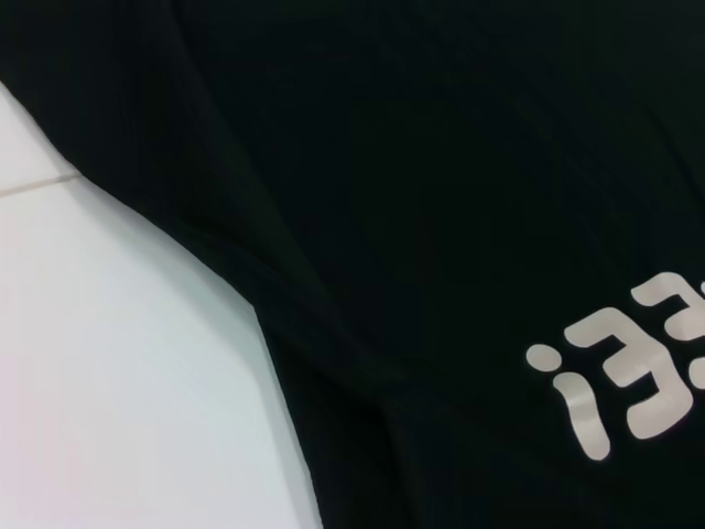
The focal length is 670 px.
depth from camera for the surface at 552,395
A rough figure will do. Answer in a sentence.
Measured from the camera, the surface at 552,395 is 26 centimeters away.

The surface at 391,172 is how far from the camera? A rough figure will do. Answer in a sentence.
The surface at 391,172 appears at a camera distance of 32 centimeters.

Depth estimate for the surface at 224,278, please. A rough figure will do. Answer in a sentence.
The depth of the surface at 224,278 is 26 centimeters.

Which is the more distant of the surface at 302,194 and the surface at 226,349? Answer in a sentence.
Of the surface at 302,194 and the surface at 226,349, the more distant from the viewpoint is the surface at 302,194.

